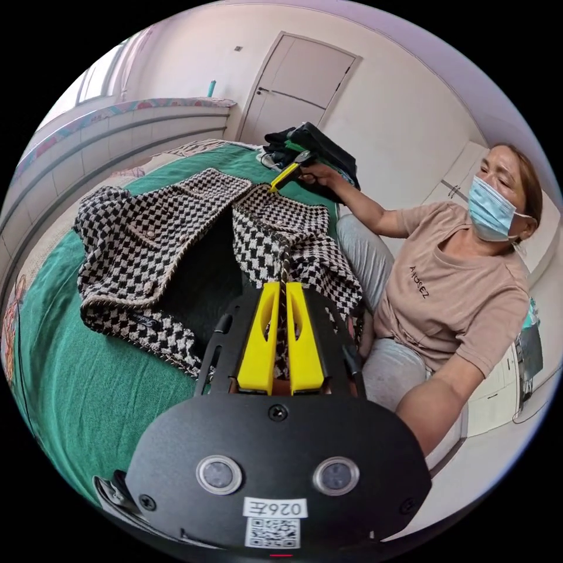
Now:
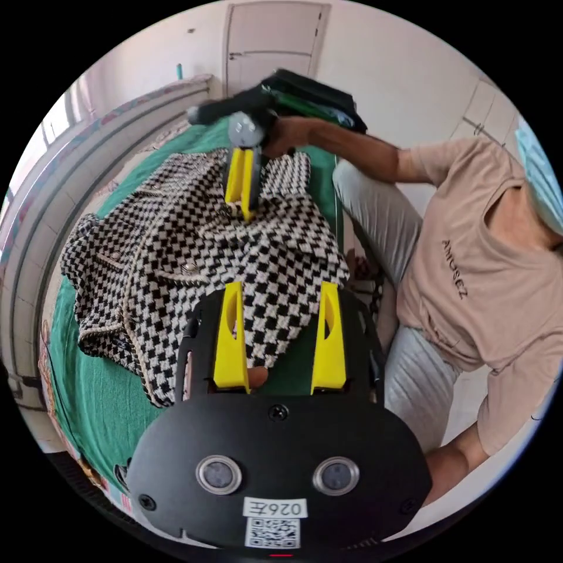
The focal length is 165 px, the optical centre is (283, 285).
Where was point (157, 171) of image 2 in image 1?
[195, 177]
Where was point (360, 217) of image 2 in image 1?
[353, 259]
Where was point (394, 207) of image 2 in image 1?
[379, 253]
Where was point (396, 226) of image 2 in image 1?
[378, 266]
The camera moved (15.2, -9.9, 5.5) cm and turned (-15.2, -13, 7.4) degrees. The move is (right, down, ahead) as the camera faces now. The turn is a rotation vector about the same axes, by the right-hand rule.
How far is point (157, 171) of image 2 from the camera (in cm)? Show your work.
Same point in image 1: (195, 177)
Lens distortion: too large to triangulate
Depth by eye: about 37.9 cm
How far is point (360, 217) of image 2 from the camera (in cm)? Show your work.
Same point in image 1: (353, 259)
Lens distortion: too large to triangulate
Depth by eye: about 42.8 cm
